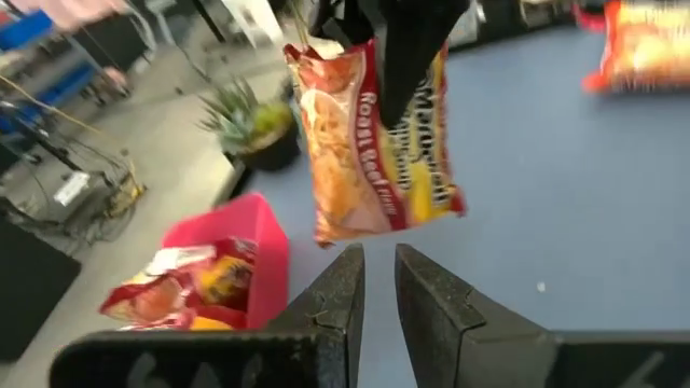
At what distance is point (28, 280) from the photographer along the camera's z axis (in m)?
1.998

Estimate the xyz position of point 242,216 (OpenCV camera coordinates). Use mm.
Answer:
(-115, 20, 379)

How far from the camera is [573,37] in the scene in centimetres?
44.6

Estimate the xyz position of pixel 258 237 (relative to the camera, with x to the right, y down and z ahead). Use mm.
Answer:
(-84, 37, 325)

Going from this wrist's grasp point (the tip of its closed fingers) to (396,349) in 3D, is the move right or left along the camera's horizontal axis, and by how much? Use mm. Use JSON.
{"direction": "right", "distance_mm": 27}

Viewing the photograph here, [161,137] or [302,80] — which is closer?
[302,80]

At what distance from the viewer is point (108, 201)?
9.183 ft

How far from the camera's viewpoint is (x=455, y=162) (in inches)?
15.08

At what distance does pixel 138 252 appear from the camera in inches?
84.76

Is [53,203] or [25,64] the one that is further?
[25,64]

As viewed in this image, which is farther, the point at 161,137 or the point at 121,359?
the point at 161,137

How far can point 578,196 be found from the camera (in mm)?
299

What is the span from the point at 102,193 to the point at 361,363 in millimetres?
3375

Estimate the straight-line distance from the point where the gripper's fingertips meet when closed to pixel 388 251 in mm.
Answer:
232

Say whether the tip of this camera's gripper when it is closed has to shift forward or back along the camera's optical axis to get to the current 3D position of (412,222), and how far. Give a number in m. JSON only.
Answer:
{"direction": "forward", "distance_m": 0.109}

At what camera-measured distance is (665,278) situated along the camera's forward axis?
233 mm

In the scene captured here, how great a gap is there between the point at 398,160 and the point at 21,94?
11.402ft

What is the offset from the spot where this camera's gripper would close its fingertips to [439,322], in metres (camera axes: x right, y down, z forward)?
(0.008, 0.005, -0.042)

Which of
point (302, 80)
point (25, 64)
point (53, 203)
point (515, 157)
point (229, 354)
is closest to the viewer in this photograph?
point (229, 354)

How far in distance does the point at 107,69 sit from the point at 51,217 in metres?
2.909

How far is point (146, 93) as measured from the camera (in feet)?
14.723

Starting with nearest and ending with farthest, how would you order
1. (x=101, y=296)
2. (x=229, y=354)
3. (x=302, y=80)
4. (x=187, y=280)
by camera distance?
(x=229, y=354) → (x=302, y=80) → (x=187, y=280) → (x=101, y=296)

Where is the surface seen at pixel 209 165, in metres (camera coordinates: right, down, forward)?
(-1.009, -0.235, 2.539)

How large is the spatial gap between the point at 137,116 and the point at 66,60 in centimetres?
130.4

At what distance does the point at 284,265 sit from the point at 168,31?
427.1 cm

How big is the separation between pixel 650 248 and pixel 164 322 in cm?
35.5

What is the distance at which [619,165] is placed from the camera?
0.995 feet
